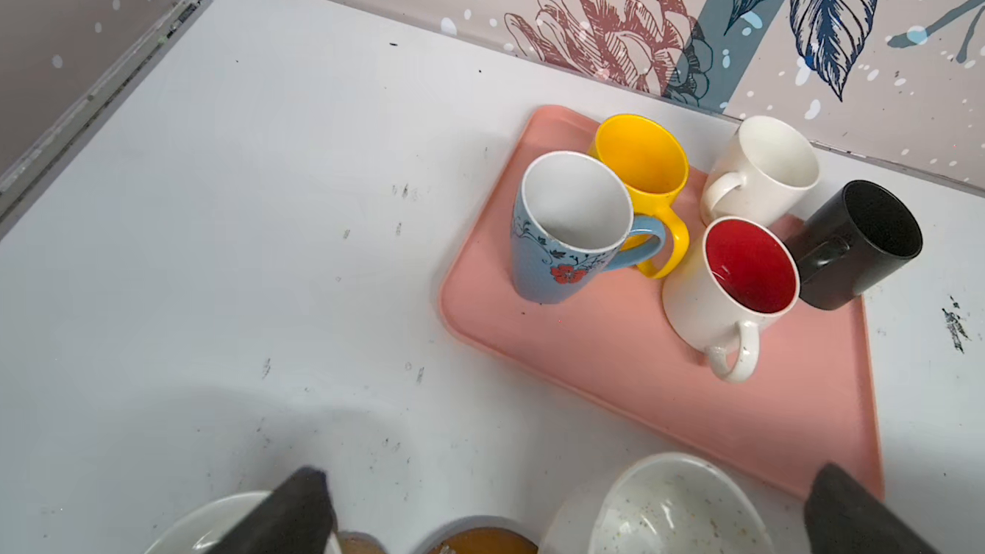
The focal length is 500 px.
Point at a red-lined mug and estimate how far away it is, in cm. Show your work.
Pixel: (741, 265)
Edge pixels: (692, 346), (778, 239)
Size in the image = sqrt((778 - 692)**2 + (346 - 239)**2) = 137 px
Actual size ~ 11.1 cm
Distance = focal length * actual size / size in the image = 500 * 11.1 / 137 = 40.5 cm
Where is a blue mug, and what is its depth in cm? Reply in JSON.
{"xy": [575, 222], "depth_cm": 40.1}
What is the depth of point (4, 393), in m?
0.28
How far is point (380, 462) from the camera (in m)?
0.32
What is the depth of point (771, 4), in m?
0.57
